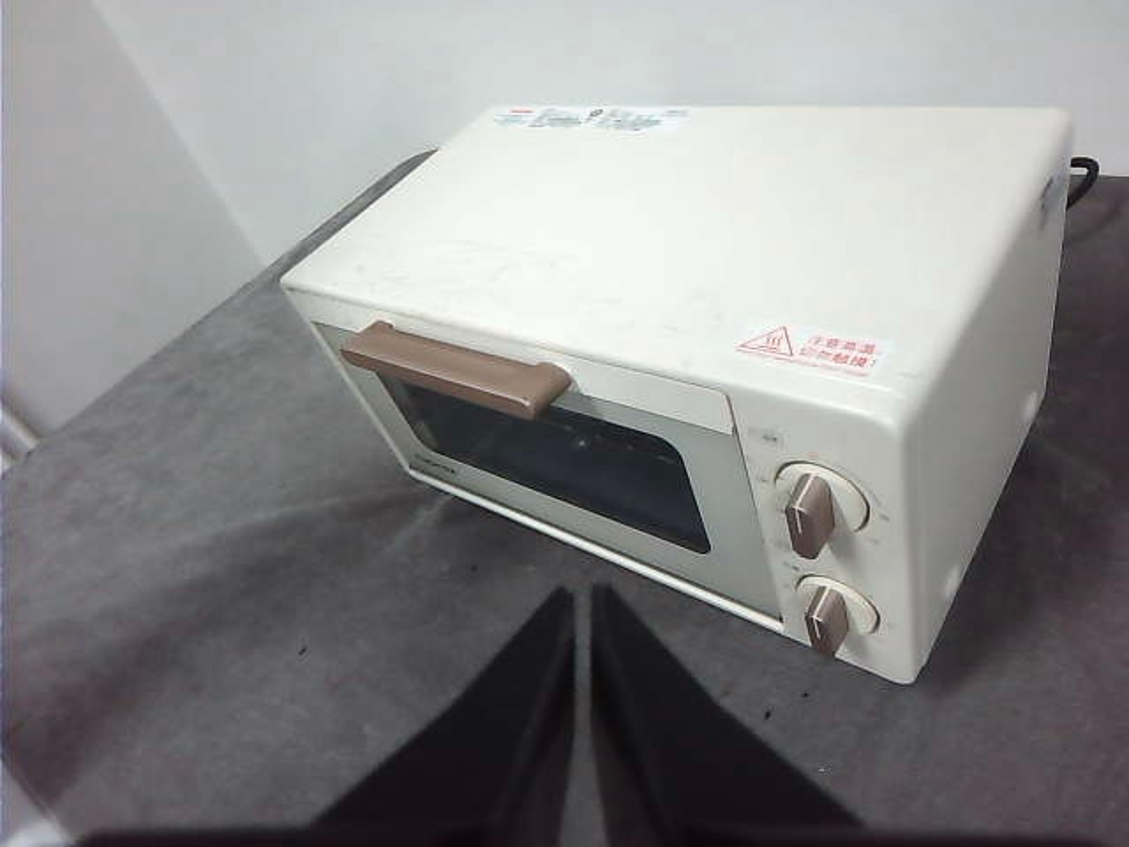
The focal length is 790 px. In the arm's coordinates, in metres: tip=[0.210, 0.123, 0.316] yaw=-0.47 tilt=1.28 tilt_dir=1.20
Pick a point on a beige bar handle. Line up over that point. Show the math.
Beige bar handle: at (519, 389)
Where the gripper would land: below the image
Gap right in the image ≈ -0.057 m
Gap up in the image ≈ 0.200 m
Image right, in the arm's axes = (cos(yaw), sin(yaw)) = (cos(-0.47), sin(-0.47)) = (0.892, -0.453)
Image up, in the arm's axes = (-sin(yaw), cos(yaw)) = (0.453, 0.892)
Move = gap right × image right + gap up × image up = -0.057 × (0.892, -0.453) + 0.200 × (0.453, 0.892) = (0.040, 0.204) m
Goal = tip + move = (0.210, 0.123) + (0.040, 0.204) = (0.250, 0.327) m
Length of the move = √(0.040² + 0.204²) = 0.208 m
Lined up to begin with (within 0.02 m)? 0.208 ≥ 0.02, so no
